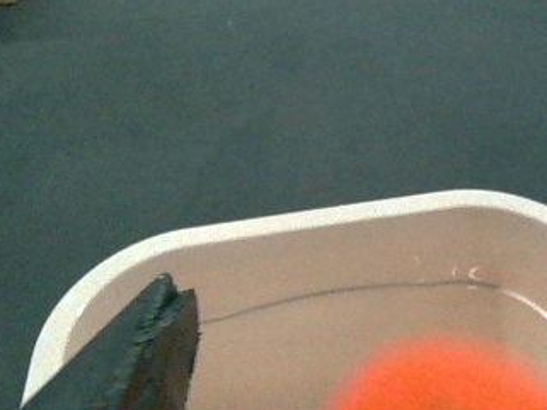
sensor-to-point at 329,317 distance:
13.1 inches
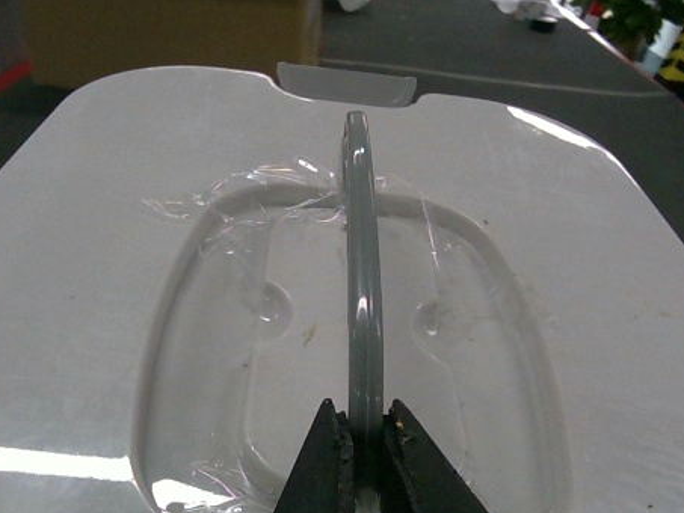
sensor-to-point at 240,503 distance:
4.5 inches
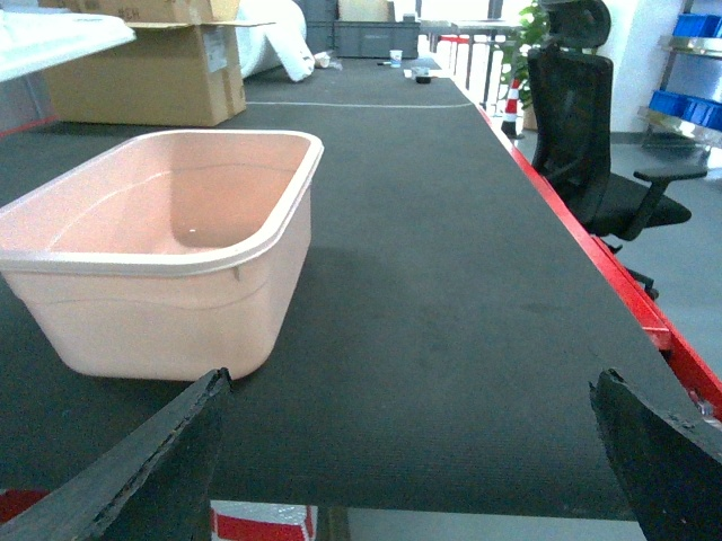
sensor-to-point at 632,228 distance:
64.8 inches
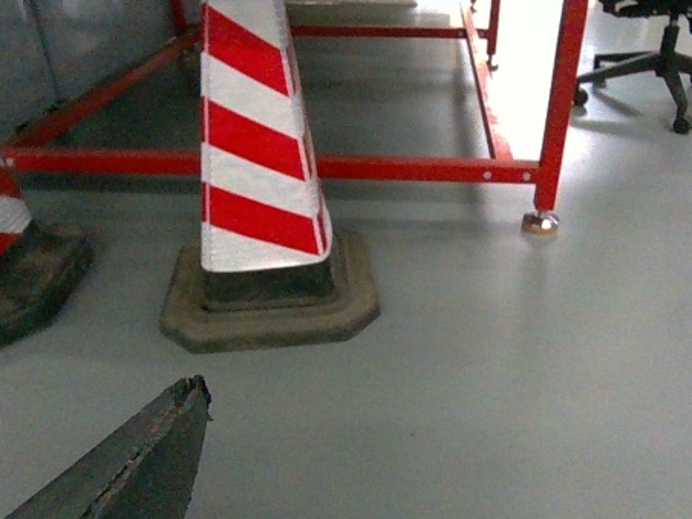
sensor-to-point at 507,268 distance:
46.8 inches
